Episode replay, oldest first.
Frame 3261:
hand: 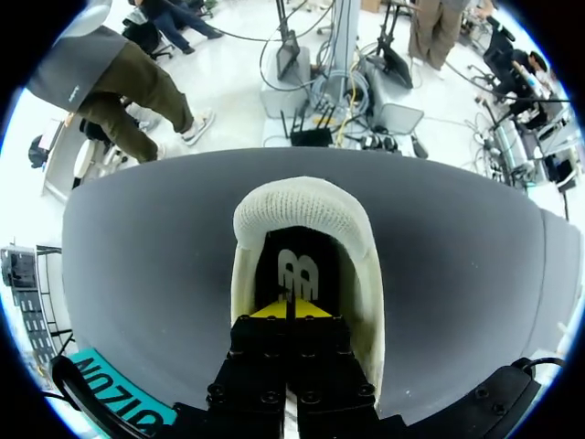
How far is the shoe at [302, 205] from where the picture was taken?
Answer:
0.070 metres.
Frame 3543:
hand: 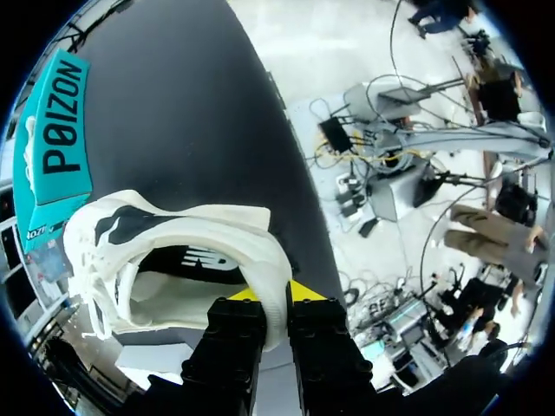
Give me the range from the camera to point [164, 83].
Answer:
Somewhere near 0.211 metres.
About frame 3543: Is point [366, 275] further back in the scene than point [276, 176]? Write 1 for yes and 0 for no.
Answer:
1
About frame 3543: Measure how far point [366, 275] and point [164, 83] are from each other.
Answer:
Just about 1.543 metres.
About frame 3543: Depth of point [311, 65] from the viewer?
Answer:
0.883 metres from the camera.
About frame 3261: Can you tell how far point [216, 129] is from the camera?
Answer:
It's about 1.061 metres away.
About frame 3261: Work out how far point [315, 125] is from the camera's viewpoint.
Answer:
That's 0.865 metres.
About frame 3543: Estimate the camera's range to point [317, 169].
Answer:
Somewhere near 0.936 metres.
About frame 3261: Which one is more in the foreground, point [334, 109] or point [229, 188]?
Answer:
Point [229, 188] is nearer.
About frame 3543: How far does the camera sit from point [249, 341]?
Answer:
The camera is 0.065 metres from point [249, 341].
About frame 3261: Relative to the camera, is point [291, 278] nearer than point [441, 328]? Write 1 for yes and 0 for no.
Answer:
1
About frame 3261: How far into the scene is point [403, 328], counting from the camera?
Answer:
Roughly 0.146 metres.
